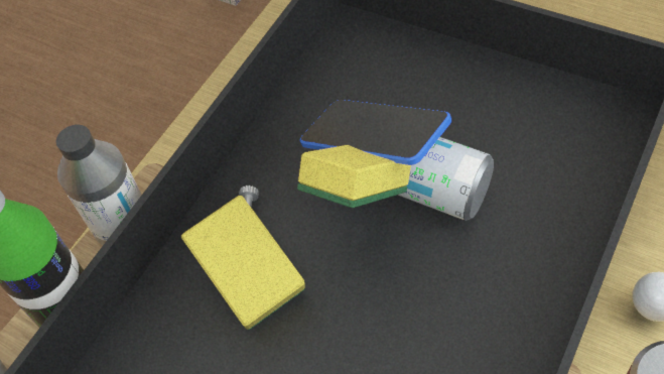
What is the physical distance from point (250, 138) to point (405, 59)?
19.7cm

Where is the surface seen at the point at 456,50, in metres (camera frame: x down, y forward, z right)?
(-0.153, 0.908, 0.140)

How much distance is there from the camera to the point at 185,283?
0.772m

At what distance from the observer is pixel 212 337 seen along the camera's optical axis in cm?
73.8

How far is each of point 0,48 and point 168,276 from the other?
1.442 metres

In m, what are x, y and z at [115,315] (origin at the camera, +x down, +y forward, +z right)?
(0.119, 0.760, -0.201)

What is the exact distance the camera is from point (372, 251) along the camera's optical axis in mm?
772

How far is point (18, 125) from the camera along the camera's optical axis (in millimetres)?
1846

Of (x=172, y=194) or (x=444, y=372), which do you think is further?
(x=172, y=194)

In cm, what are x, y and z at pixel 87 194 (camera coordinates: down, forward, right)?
(0.6, 72.6, -21.7)

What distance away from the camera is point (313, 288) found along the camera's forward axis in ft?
2.479

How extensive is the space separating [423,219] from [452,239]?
36 mm

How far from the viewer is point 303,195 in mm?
816

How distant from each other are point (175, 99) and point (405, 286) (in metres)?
1.212

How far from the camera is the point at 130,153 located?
1.769 m

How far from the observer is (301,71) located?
2.993 ft

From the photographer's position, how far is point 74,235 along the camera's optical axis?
1.662m

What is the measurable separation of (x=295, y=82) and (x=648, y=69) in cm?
37.2

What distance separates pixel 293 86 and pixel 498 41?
0.231 m
